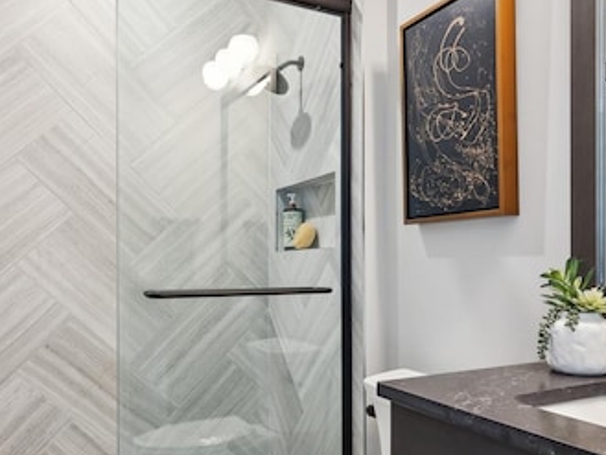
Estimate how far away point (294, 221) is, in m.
2.06
